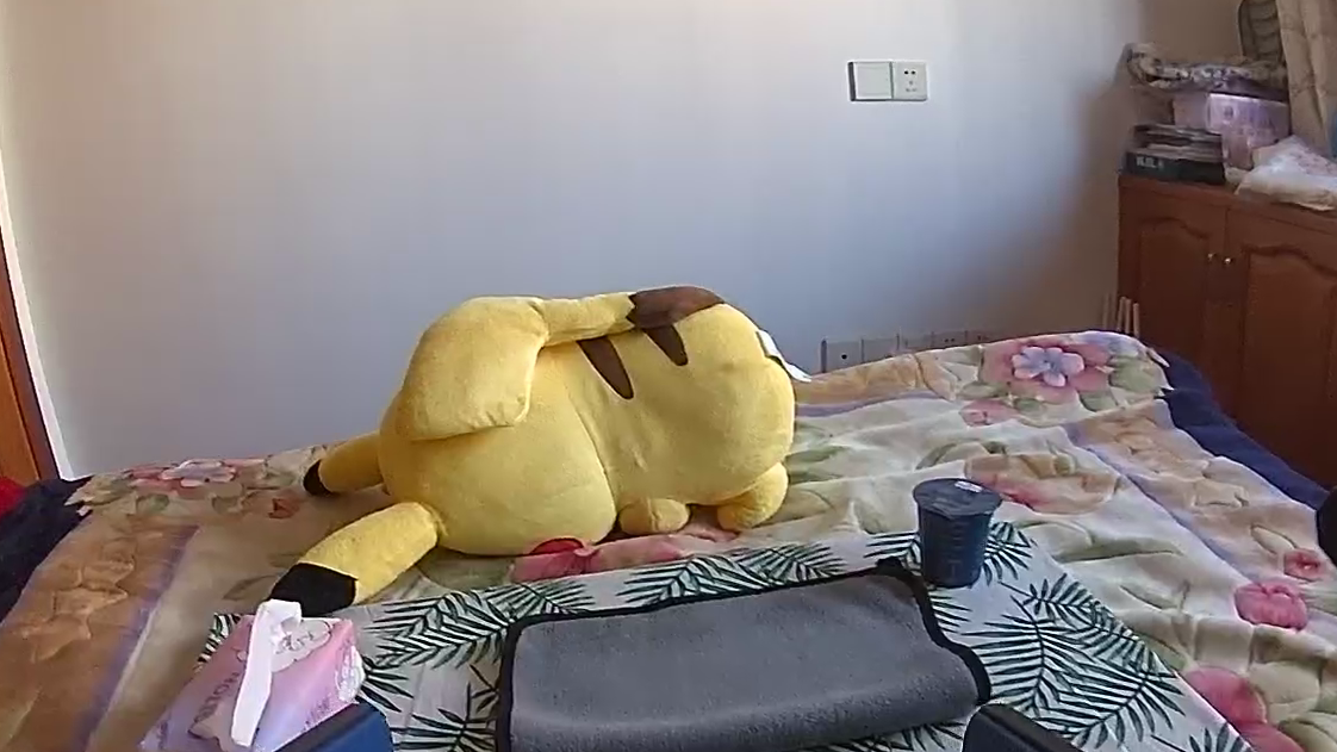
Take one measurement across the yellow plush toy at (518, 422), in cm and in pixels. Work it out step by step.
True size ≈ 21.7 cm
Edges: (494, 298), (543, 542)
Size in the image = sqrt((543 - 494)^2 + (542 - 298)^2) = 249 px
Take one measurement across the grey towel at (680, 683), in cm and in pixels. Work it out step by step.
True size ≈ 28.2 cm
Edges: (498, 710), (945, 645)
Size in the image = sqrt((945 - 498)^2 + (710 - 645)^2) = 452 px
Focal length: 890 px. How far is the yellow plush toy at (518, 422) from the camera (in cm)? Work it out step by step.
Depth = focal length * true size / size in the image = 890 * 21.7 / 249 = 77.6 cm
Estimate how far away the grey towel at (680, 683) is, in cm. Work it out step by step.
Depth = focal length * true size / size in the image = 890 * 28.2 / 452 = 55.5 cm
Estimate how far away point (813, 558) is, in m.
0.702
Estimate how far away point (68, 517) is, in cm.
80.0
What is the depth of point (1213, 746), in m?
0.449
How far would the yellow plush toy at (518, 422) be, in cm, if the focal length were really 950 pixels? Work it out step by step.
Depth = focal length * true size / size in the image = 950 * 21.7 / 249 = 82.8 cm
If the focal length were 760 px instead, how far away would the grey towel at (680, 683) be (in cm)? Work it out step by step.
Depth = focal length * true size / size in the image = 760 * 28.2 / 452 = 47.4 cm
